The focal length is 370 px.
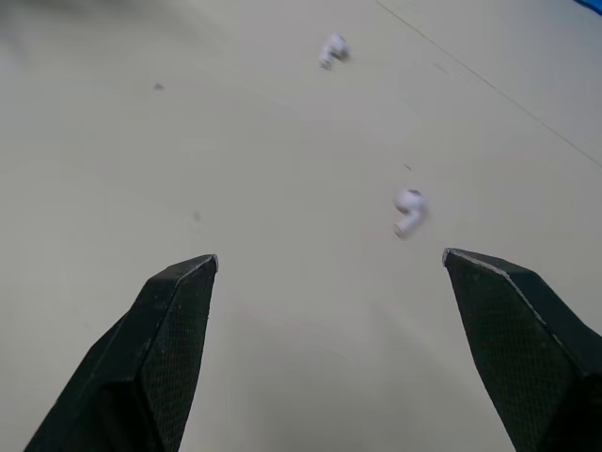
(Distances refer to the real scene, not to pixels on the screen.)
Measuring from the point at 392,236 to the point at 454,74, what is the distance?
0.193 m

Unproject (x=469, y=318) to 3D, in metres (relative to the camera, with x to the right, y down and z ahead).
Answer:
(0.041, 0.022, 0.090)

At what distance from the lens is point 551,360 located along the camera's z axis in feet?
0.200

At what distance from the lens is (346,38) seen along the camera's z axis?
0.319 metres

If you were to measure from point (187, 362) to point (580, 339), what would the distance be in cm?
7.3

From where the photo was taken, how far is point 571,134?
303 millimetres

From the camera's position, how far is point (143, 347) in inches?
2.38

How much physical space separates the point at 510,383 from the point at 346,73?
272 millimetres

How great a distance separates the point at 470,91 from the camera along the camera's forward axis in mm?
312

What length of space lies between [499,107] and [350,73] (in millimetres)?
130

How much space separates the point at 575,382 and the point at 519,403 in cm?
1.5

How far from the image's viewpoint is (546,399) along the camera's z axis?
6.2cm

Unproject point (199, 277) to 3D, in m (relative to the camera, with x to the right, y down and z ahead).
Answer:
(-0.025, 0.012, 0.090)

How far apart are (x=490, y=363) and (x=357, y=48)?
0.982ft

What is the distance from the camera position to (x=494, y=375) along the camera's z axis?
78 millimetres

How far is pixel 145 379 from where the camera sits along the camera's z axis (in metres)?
0.058

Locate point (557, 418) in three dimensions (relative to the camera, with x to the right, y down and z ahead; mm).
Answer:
(42, 32, 60)

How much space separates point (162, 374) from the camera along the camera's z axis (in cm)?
6.4
